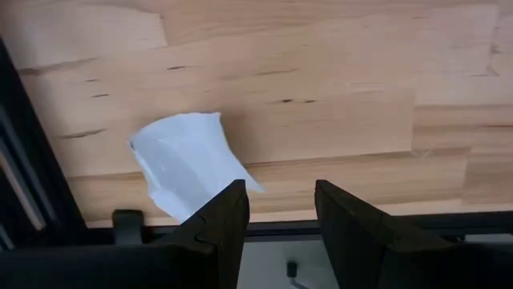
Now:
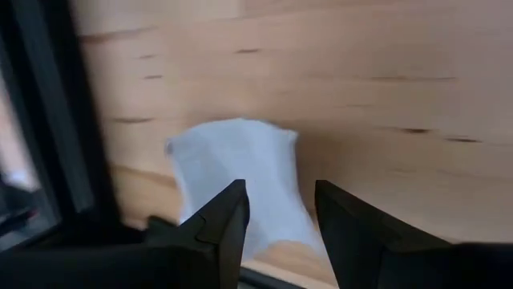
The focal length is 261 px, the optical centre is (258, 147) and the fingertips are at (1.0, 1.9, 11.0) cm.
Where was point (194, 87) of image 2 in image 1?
[137, 98]
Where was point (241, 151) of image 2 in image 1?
[186, 136]
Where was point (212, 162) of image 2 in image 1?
[165, 148]
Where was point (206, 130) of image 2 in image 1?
[156, 126]
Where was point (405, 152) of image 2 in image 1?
[285, 113]
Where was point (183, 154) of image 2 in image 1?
[143, 148]
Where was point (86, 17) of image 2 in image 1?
[19, 53]
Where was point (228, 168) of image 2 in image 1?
[179, 151]
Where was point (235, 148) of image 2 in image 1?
[181, 135]
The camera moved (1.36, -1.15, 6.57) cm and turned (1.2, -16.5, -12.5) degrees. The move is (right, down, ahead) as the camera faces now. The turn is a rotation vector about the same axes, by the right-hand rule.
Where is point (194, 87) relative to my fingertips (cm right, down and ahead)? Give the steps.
Match in image 1: (137, 98)
Lens distortion: small
Without the rotation = (137, 98) rotated by (-1.2, 16.5, 12.5) degrees = (231, 92)
Shift in x = 231 - 194 = 37 px
Pixels from centre = 231 - 258 = -27 px
Depth = (focal length * move right - pixels from centre * move ahead) / shift = (261 * 1.36 - (-27) * 6.57) / 37 = (354.96 - (-177.39)) / 37 = 532.35 / 37 = 14.4 cm
Right of the camera = (x - centre x) * depth / focal length = (194 - 258) * 14.4 / 261 = -3.5 cm
Down from the camera = (y - centre y) * depth / focal length = (87 - 147) * 14.4 / 261 = -3.3 cm
Offset = (right, down, depth) - fingertips = (-3.5, -3.3, 14.4) - (1.0, 1.9, 11.0) = (-4.5, -5.2, 3.4) cm
Between the fingers? no
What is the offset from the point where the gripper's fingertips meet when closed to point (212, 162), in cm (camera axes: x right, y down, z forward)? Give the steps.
Match in image 1: (165, 148)
Lens distortion: small
Without the rotation = (165, 148) rotated by (-1.2, 16.5, 12.5) degrees = (245, 142)
Shift in x = 245 - 212 = 33 px
Pixels from centre = 245 - 258 = -13 px
Depth = (focal length * move right - pixels from centre * move ahead) / shift = (261 * 1.36 - (-13) * 6.57) / 33 = (354.96 - (-85.41)) / 33 = 440.37 / 33 = 13.3 cm
Right of the camera = (x - centre x) * depth / focal length = (212 - 258) * 13.3 / 261 = -2.3 cm
Down from the camera = (y - centre y) * depth / focal length = (162 - 147) * 13.3 / 261 = 0.8 cm
Offset = (right, down, depth) - fingertips = (-2.3, 0.8, 13.3) - (1.0, 1.9, 11.0) = (-3.3, -1.1, 2.3) cm
Between the fingers? no
